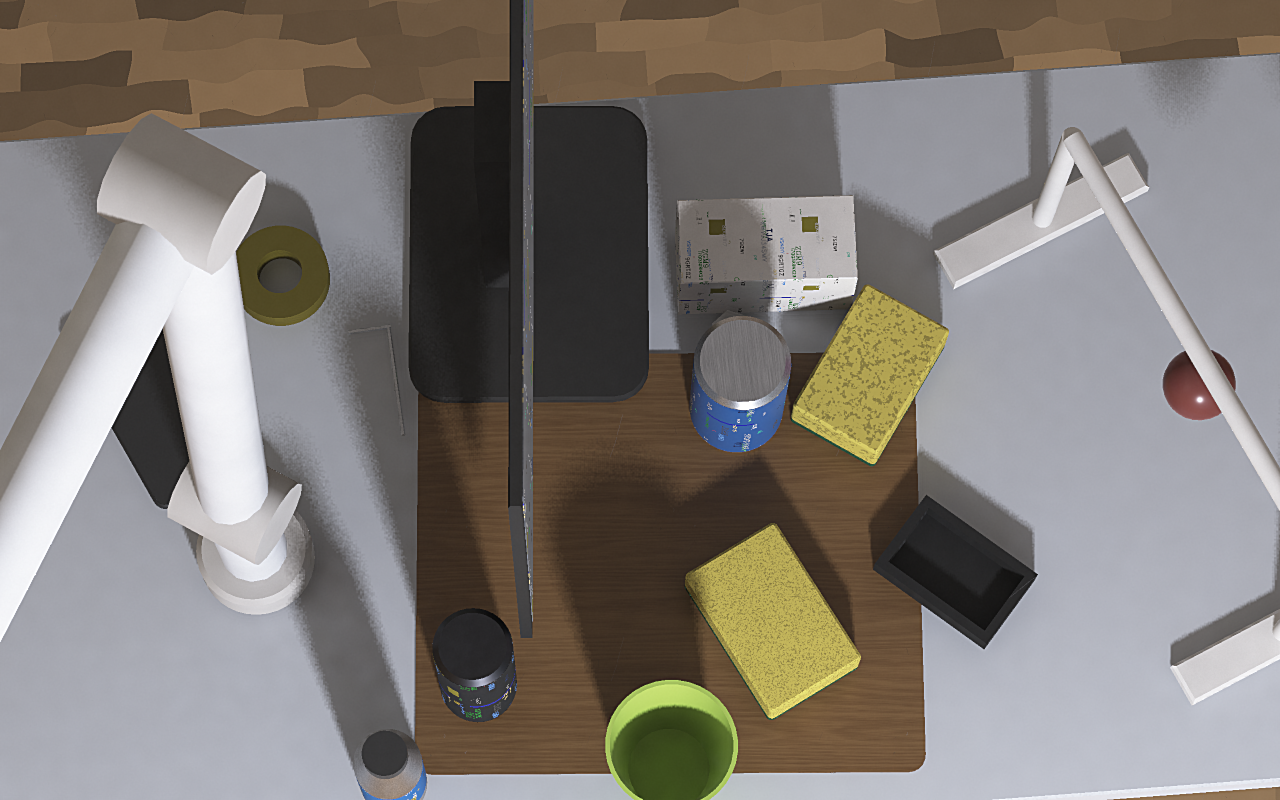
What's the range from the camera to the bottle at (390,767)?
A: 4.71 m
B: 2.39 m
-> B: 2.39 m
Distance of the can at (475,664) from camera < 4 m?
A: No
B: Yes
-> B: Yes
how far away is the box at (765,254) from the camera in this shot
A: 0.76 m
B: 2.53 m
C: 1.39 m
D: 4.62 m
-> B: 2.53 m
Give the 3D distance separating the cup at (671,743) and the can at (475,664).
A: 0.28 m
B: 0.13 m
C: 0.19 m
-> C: 0.19 m
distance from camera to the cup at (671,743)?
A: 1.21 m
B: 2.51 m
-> B: 2.51 m
